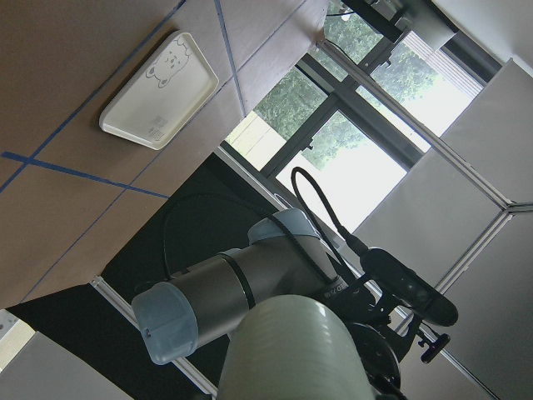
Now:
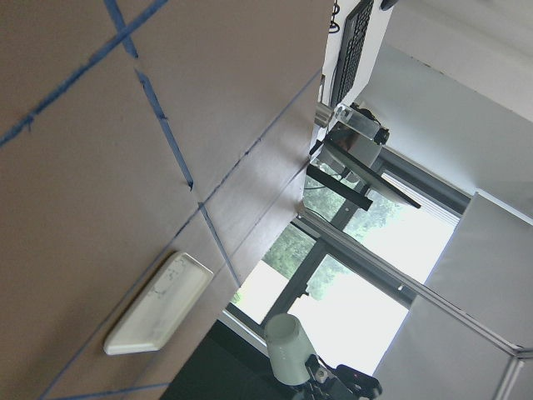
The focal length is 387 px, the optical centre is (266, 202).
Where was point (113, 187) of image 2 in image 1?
out of view
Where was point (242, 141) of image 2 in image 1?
out of view
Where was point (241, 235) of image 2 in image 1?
[252, 44]
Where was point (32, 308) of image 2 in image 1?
[11, 30]
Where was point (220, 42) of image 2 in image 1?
out of view
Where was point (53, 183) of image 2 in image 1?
out of view
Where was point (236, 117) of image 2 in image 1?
out of view
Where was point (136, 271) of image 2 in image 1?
[133, 36]
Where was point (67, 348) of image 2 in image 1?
[59, 107]
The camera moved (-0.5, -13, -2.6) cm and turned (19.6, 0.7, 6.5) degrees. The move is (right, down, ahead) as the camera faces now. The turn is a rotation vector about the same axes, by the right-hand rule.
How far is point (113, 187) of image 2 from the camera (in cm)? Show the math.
Same point in image 1: out of view, so can't triangulate
Depth ≈ 45.6 cm
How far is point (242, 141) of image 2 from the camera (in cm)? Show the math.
Same point in image 1: out of view, so can't triangulate
Depth ≈ 69.7 cm
